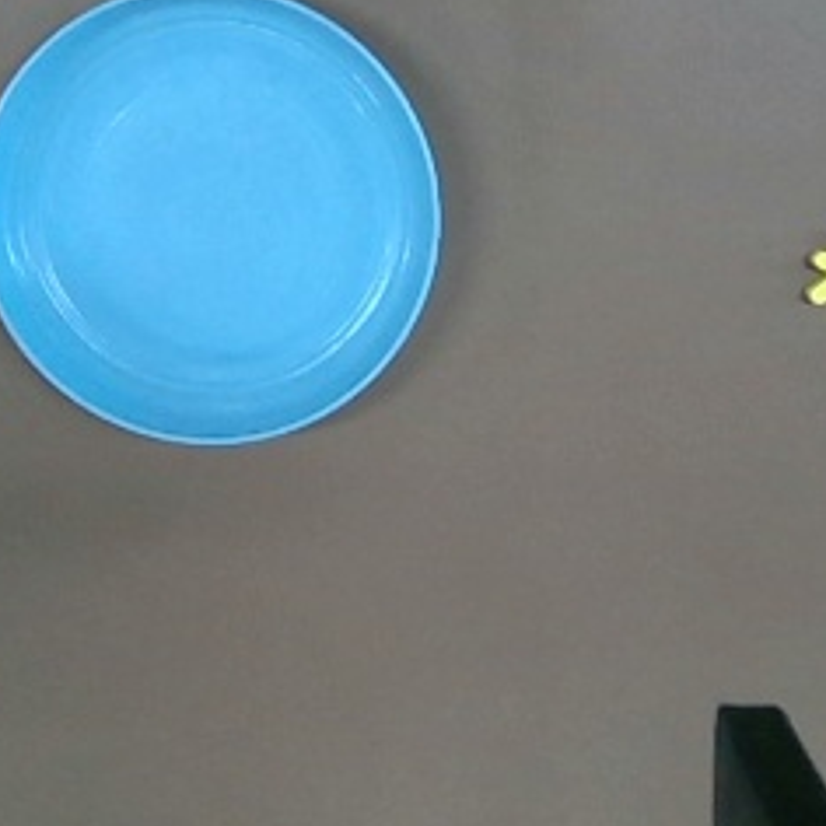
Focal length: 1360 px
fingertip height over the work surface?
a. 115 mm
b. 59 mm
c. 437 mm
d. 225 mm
c. 437 mm
